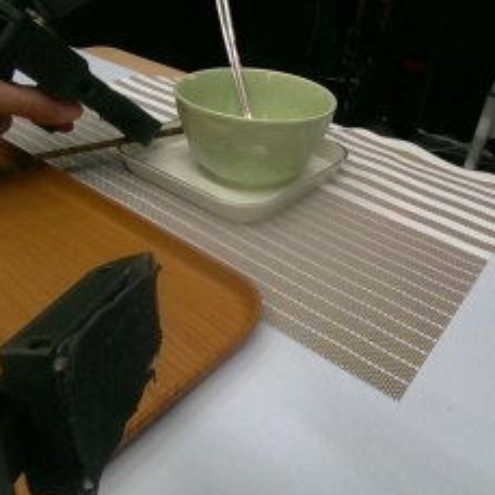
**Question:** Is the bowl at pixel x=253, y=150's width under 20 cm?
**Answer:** Yes.

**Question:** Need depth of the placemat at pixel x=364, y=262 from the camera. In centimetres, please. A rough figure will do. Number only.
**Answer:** 31

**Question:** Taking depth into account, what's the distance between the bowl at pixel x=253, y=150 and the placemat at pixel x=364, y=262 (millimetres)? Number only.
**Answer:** 107

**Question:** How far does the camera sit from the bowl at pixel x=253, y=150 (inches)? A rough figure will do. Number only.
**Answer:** 13

